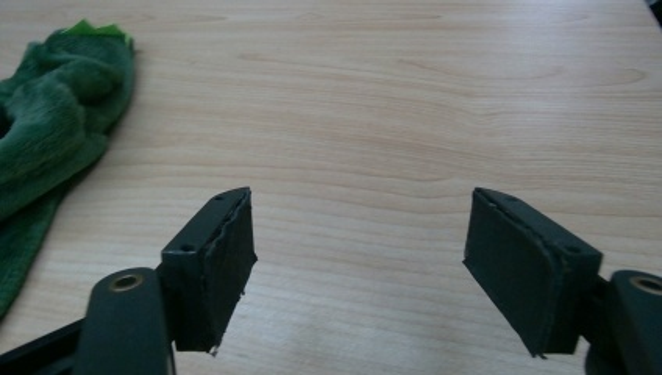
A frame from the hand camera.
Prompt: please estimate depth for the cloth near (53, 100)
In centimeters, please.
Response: ~16.9 centimeters

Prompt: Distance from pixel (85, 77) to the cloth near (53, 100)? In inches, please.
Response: ~1.2 inches

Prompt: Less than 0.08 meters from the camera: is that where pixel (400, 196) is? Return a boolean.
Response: false

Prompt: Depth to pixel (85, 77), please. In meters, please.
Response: ~0.192 meters

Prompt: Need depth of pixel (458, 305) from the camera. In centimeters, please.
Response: ~12.8 centimeters

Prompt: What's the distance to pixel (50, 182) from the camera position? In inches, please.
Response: ~6.9 inches

